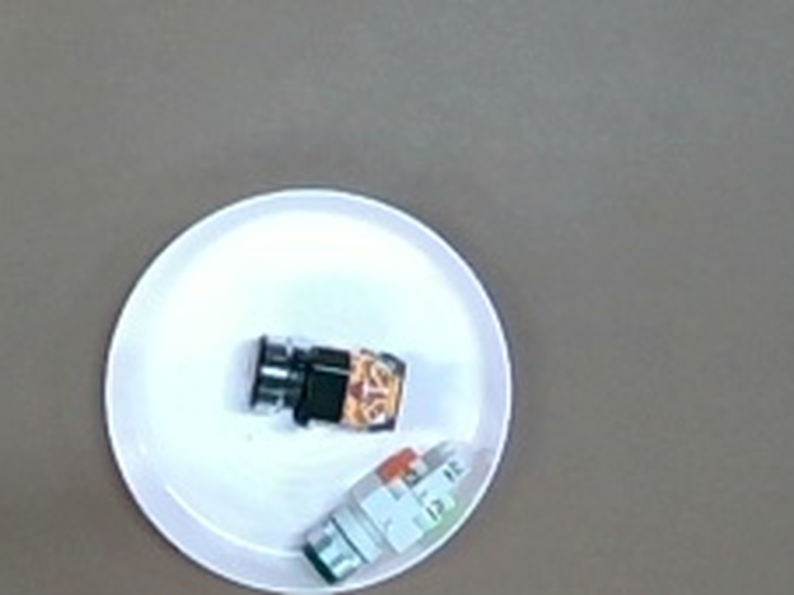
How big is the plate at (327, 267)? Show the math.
Physical size ≈ 18.4 cm
Opposite edges: (307, 190), (307, 593)
Size in the image = 593 − 190 = 403 px
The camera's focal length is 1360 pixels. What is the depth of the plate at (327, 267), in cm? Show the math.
Depth = focal length × physical size ÷ size in the image = 1360 × 18.4 ÷ 403 = 62.1 cm
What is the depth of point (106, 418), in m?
0.62
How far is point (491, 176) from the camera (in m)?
0.63
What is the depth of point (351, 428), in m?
0.63
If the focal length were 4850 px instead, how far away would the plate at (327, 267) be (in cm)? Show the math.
Depth = focal length × physical size ÷ size in the image = 4850 × 18.4 ÷ 403 = 221.4 cm
